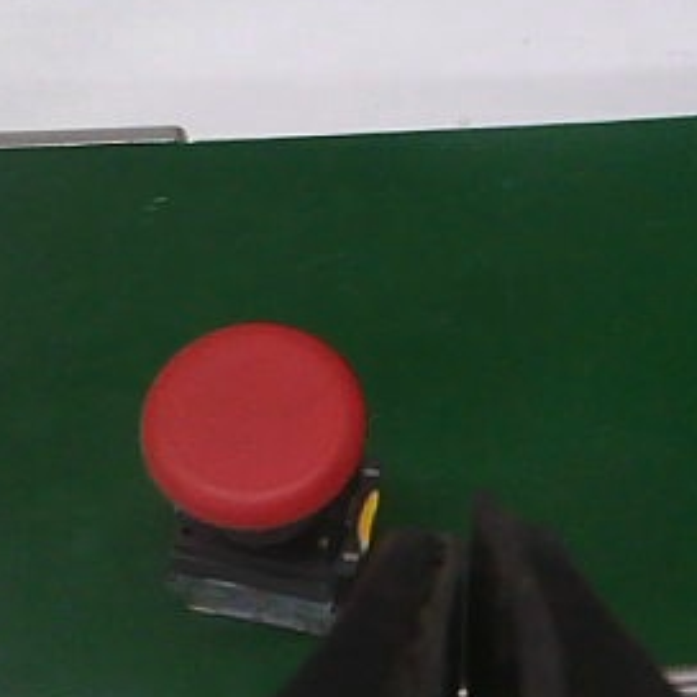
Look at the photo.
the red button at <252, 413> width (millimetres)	40
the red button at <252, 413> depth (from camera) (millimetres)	228
